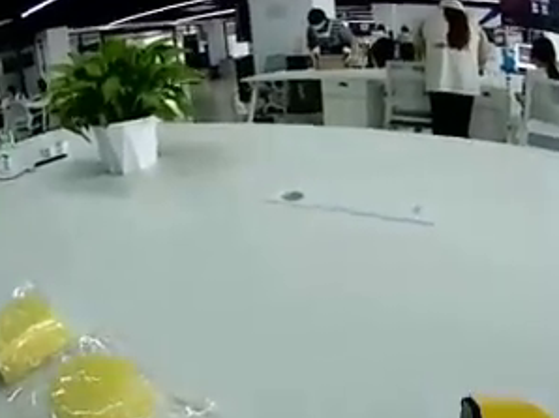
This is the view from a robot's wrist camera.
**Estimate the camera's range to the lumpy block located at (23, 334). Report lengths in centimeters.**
29.9

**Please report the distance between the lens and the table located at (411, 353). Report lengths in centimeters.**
31.9

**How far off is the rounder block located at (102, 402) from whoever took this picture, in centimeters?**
23.1

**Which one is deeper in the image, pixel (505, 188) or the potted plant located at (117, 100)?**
potted plant located at (117, 100)

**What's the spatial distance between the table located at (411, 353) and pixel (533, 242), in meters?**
0.301

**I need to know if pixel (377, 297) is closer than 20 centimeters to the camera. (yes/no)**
no

